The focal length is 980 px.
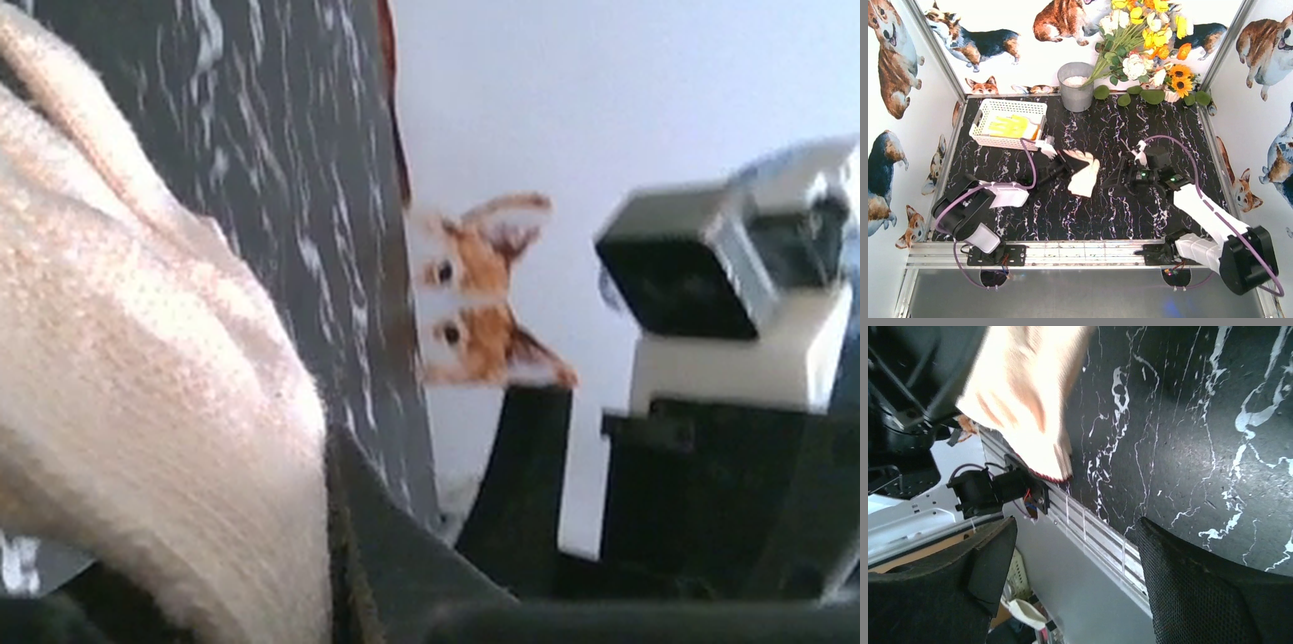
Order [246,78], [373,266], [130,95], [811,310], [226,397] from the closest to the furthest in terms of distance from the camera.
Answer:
[226,397] → [811,310] → [130,95] → [246,78] → [373,266]

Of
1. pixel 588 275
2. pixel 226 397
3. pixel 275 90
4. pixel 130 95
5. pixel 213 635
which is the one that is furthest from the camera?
pixel 588 275

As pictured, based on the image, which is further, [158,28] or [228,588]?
[158,28]

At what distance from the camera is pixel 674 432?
0.944 feet

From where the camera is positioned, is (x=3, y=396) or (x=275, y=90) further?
(x=275, y=90)

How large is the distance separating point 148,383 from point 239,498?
15 millimetres

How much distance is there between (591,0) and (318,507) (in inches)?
25.50

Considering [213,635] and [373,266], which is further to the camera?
[373,266]

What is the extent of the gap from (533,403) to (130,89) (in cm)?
18.5

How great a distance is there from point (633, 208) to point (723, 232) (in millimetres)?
39

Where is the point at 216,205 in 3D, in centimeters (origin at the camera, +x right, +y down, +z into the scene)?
(-9.2, -5.0, 41.2)

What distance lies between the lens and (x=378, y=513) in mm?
103

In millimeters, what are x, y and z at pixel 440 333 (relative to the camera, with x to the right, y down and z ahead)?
(7, 9, 758)

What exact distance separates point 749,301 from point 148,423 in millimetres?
210

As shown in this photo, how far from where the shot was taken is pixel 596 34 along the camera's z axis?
0.696 meters

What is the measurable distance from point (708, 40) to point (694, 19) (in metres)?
0.018

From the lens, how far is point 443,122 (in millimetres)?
733

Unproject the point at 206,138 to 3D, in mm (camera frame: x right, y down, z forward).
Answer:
(-94, -78, 405)

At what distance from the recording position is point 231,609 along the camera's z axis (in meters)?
0.078

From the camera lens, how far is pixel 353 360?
564 millimetres

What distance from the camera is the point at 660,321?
0.976 feet

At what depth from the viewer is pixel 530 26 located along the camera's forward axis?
706 mm

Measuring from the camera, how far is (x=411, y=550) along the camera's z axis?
9.3cm
